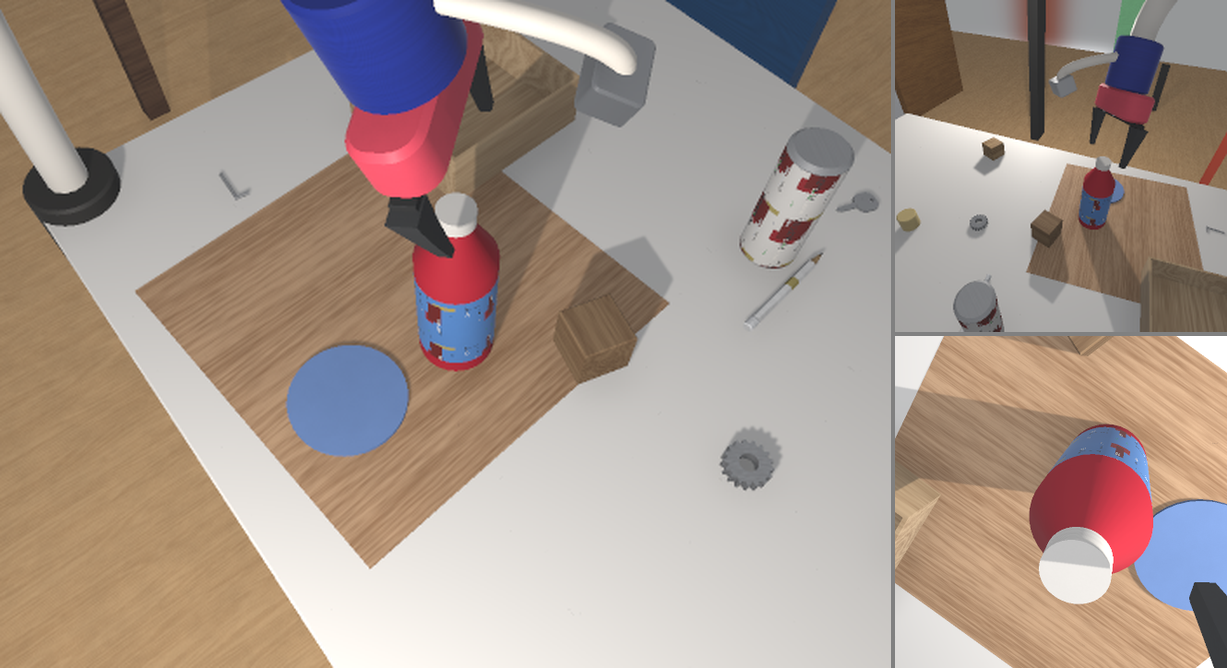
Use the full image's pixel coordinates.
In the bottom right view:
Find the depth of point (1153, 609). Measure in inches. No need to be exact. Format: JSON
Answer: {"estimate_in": 14}
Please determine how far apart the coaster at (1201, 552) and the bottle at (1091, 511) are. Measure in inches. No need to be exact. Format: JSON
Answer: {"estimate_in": 7}
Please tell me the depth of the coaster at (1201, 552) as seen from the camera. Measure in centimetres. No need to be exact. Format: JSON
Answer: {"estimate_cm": 33}
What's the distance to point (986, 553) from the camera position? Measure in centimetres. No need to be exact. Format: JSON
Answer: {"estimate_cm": 37}
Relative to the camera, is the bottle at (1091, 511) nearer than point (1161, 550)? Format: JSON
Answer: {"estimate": true}
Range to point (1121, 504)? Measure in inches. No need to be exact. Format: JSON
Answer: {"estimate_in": 7}
